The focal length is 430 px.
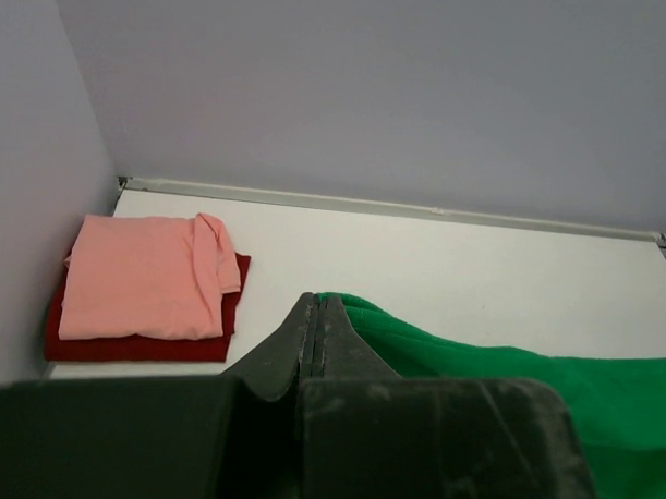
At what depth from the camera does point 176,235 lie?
66.5cm

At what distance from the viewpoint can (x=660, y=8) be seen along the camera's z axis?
0.566 meters

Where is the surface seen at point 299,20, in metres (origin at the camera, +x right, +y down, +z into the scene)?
(-0.046, -0.310, 0.578)

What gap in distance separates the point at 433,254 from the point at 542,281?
212mm

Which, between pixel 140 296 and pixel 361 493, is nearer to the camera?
pixel 361 493

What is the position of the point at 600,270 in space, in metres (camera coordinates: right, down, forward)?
(0.530, 0.042, 0.830)

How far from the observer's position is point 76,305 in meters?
0.563

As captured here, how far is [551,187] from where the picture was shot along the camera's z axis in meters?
0.828

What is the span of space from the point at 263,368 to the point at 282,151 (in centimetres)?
70.8

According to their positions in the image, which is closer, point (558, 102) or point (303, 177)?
point (558, 102)

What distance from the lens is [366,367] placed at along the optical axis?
83 millimetres

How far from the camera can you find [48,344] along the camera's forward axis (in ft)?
1.806

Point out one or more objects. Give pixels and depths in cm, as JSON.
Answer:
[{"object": "dark red t-shirt", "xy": [136, 347], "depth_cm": 57.6}, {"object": "salmon pink t-shirt", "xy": [145, 276], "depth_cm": 61.3}]

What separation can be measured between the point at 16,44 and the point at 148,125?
9.23 inches

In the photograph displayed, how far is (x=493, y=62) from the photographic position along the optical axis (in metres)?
0.625

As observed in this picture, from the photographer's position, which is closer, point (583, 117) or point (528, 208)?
point (583, 117)

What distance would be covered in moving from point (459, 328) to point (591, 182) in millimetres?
409

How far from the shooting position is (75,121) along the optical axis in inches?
24.83
